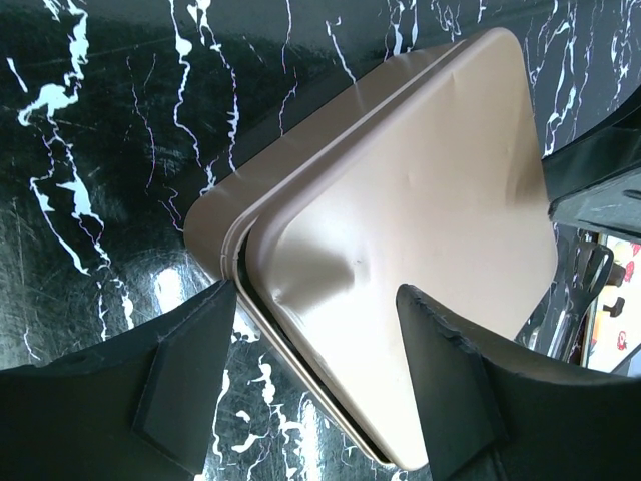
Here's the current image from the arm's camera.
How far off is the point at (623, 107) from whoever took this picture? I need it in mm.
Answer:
approximately 248 mm
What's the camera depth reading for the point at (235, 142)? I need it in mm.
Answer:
approximately 194 mm
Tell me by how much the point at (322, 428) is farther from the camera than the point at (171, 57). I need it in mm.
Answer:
approximately 103 mm
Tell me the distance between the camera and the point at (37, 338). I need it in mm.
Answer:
approximately 164 mm
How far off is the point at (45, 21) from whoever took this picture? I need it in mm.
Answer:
approximately 143 mm
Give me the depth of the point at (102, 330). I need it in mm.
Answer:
approximately 178 mm
